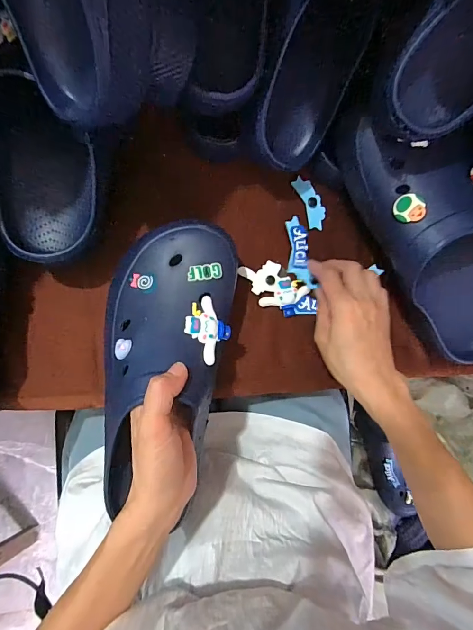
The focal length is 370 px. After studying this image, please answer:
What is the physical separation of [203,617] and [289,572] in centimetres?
13.1

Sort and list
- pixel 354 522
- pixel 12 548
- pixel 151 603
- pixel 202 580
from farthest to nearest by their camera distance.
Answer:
pixel 12 548, pixel 354 522, pixel 202 580, pixel 151 603

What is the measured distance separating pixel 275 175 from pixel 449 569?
1.401 ft

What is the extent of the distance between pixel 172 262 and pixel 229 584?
318 millimetres

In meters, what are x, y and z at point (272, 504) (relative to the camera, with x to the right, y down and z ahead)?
(0.042, 0.223, 0.433)

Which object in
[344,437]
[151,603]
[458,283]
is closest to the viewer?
[151,603]

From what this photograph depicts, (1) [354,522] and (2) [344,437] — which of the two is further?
(2) [344,437]

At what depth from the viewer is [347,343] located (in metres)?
0.34

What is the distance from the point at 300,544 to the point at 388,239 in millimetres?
338

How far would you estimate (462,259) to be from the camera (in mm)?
404

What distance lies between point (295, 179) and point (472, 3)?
0.20 meters

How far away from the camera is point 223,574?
368 mm

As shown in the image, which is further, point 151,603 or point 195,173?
point 195,173

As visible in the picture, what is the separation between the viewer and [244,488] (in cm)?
43.5

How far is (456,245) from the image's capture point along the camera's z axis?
402 millimetres

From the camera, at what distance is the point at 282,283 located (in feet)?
1.33

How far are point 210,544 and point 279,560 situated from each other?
77 millimetres

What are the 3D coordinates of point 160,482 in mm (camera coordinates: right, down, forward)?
(-54, 119, 261)

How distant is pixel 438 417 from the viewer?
39.34 inches

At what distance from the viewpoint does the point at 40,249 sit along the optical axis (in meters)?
0.34

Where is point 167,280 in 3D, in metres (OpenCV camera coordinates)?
(-0.062, -0.031, 0.329)

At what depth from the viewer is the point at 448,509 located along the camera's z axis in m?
0.34
